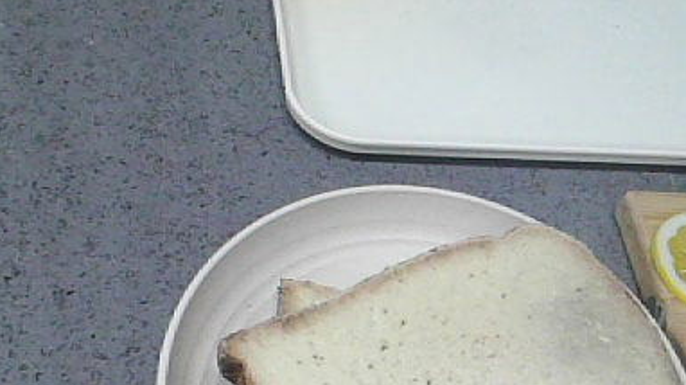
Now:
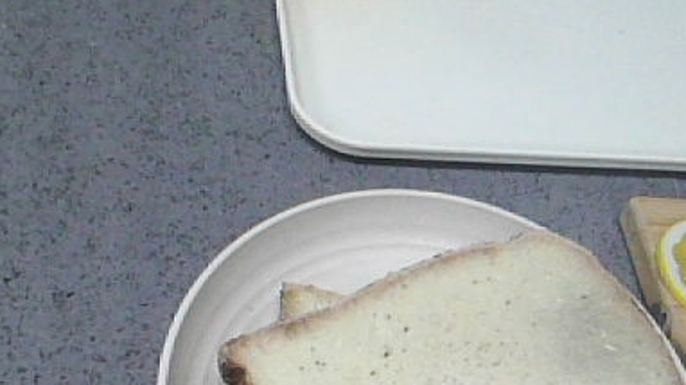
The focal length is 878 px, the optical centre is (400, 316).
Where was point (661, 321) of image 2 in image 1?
[656, 313]
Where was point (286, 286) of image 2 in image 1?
[284, 282]
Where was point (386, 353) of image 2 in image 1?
[384, 346]
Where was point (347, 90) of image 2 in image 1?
[344, 87]
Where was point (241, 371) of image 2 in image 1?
[240, 366]
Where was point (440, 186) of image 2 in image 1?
[437, 181]
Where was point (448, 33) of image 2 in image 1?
[443, 29]
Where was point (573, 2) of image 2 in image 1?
out of view
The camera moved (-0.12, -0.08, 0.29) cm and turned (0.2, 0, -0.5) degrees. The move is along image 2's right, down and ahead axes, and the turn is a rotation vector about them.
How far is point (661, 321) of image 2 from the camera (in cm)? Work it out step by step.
Match in image 1: (656, 313)
Lens distortion: small
Corrected for the turn = (656, 313) rotated by (-0.2, 0, 0.5) degrees = (656, 318)
Disparity in x = 656 − 661 = -5 px, too small to triangulate
Depth ≈ 37.4 cm
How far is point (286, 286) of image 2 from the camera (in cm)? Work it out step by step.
Match in image 1: (284, 282)
Lens distortion: small
Corrected for the turn = (284, 282) rotated by (-0.2, 0, 0.5) degrees = (284, 284)
Disparity in x = 284 − 286 = -2 px, too small to triangulate
Depth ≈ 33.4 cm
